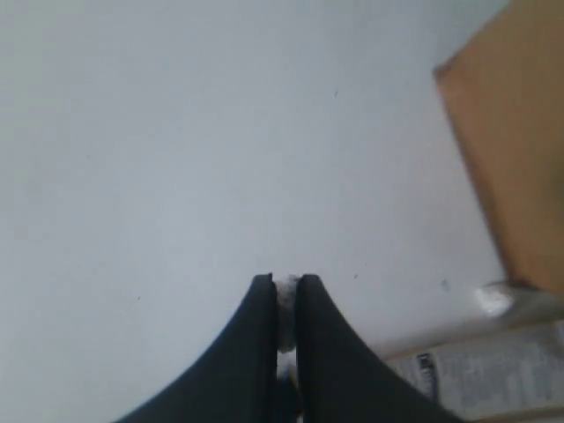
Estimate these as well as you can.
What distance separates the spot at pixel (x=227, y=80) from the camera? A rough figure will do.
30 cm
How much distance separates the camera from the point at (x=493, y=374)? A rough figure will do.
25 cm
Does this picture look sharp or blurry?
It looks blurry, with soft edges throughout.
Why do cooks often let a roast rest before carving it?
Resting helps the meat hold on to its juices when it is sliced.
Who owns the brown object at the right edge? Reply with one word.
Unknown
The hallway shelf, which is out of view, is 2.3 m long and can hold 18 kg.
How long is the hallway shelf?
The hallway shelf is 2.3 m long.
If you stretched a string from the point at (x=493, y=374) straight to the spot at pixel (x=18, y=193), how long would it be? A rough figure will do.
33 cm
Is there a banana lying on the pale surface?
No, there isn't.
